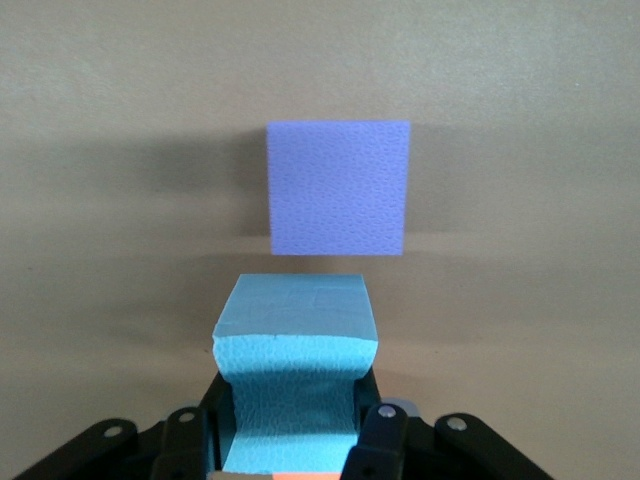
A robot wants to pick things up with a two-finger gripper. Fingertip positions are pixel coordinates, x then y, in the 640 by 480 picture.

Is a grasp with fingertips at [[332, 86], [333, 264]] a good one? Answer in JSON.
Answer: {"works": true}

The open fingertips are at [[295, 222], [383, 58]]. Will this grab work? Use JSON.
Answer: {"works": false, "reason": "finger_hits_object"}

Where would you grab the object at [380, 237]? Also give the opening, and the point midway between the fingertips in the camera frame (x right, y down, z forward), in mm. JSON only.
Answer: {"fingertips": [[255, 181], [417, 181]], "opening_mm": 82, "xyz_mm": [7, -30, 195]}

